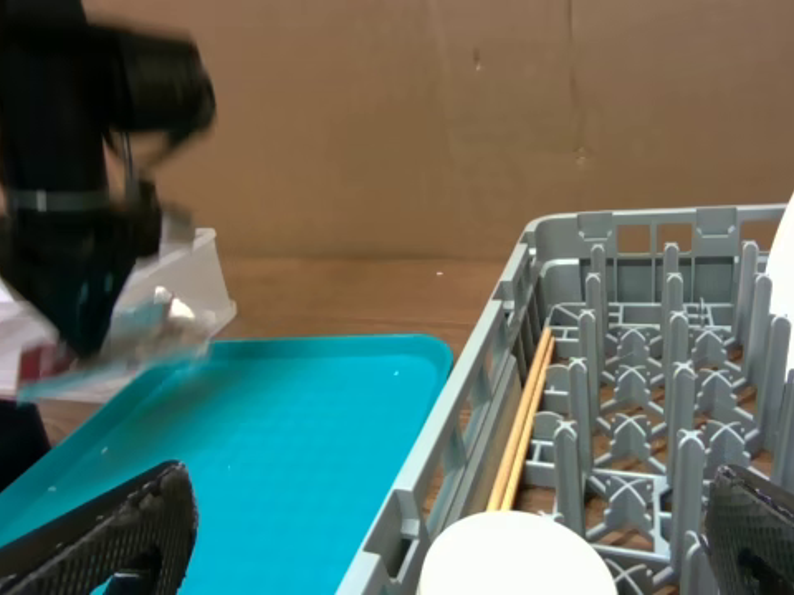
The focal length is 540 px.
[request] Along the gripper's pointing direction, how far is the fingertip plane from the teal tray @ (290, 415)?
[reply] 28.3 centimeters from the fingertips.
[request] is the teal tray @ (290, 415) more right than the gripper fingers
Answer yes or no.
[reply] No.
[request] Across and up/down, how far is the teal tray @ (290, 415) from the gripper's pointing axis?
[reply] It's 13.0 centimeters left and 19.8 centimeters down.
